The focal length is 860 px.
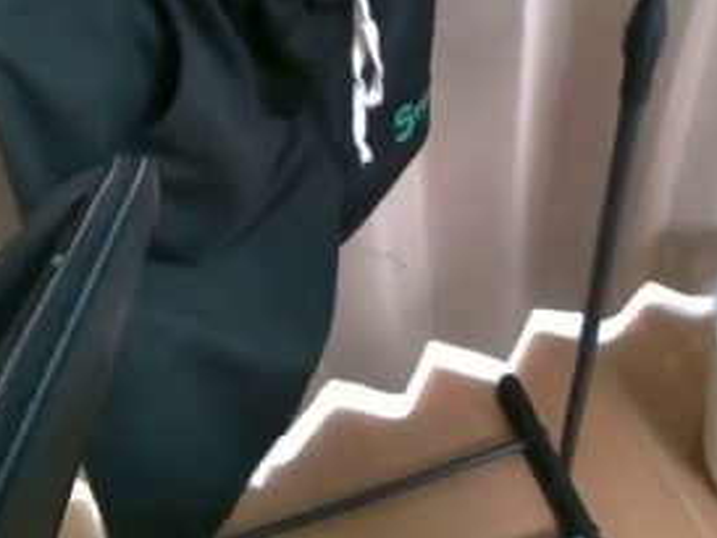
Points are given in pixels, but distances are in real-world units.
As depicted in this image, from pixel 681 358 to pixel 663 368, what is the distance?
0.141ft

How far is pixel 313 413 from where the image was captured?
1.429 metres

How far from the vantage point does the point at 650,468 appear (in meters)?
1.339

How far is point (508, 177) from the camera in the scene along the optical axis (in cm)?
110.9

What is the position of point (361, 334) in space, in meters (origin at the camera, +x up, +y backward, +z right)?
(-0.096, -1.306, 0.003)

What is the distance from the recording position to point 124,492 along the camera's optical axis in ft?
1.943

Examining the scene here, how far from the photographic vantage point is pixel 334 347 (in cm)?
137.2

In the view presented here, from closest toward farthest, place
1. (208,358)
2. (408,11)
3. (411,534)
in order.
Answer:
(208,358), (408,11), (411,534)

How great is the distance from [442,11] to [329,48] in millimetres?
413

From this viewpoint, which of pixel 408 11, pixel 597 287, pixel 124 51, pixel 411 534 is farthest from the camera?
pixel 411 534

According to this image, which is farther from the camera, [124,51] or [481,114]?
[481,114]

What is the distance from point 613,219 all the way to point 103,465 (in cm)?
53.0

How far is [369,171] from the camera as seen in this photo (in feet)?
2.729

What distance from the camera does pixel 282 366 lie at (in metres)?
0.686

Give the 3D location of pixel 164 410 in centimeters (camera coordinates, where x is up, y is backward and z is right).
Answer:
(-9.1, -57.2, -12.6)

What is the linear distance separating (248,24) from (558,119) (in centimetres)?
70.8

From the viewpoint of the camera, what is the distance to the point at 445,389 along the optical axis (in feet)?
4.787

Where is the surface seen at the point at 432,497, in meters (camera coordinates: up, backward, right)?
(-0.345, -1.330, 0.111)

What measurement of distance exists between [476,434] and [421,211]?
0.414 m

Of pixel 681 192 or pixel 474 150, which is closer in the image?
pixel 474 150

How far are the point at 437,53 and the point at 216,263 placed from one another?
480mm

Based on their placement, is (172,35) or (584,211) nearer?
(172,35)

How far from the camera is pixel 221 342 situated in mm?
608
